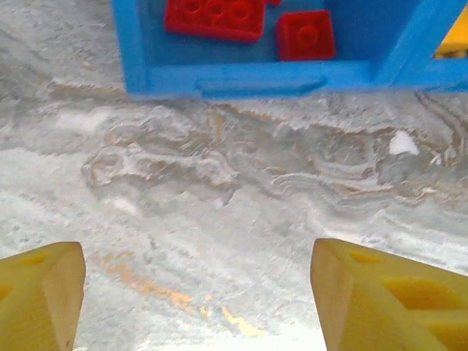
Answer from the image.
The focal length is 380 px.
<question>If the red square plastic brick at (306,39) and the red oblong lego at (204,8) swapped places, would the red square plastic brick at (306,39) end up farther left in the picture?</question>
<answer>Yes</answer>
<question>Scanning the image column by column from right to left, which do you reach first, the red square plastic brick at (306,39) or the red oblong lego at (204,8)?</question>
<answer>The red square plastic brick</answer>
